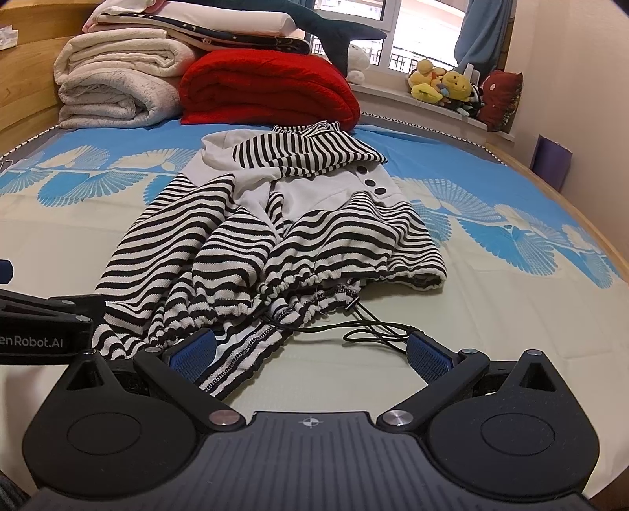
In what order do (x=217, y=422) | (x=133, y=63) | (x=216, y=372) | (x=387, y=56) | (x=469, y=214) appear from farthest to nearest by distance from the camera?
(x=387, y=56) > (x=133, y=63) > (x=469, y=214) > (x=216, y=372) > (x=217, y=422)

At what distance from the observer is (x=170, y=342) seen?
0.679 feet

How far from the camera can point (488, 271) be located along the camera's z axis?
15.42 inches

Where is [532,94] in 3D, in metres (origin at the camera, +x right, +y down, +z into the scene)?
(1.183, -0.907, 1.022)

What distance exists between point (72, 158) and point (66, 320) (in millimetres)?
757

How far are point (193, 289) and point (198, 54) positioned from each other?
0.959 m

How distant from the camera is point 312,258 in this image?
11.31 inches

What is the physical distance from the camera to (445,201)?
576 mm

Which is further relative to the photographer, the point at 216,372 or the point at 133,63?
the point at 133,63

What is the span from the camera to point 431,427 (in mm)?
51

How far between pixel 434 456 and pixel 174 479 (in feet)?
0.155

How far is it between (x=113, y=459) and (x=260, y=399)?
0.177m

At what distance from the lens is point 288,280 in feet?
0.862

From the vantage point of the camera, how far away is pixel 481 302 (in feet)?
1.080

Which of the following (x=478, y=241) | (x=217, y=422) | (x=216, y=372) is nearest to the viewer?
(x=217, y=422)

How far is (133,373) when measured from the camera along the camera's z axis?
0.241 feet

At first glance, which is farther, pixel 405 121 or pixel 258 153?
pixel 405 121

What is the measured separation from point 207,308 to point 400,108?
136.3 centimetres

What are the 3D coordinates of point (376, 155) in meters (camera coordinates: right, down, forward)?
(0.126, -0.211, 0.533)

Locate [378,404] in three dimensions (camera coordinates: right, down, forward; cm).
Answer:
(5.3, 11.1, 20.9)

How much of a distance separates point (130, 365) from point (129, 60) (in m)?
1.091

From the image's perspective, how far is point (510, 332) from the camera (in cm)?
29.3
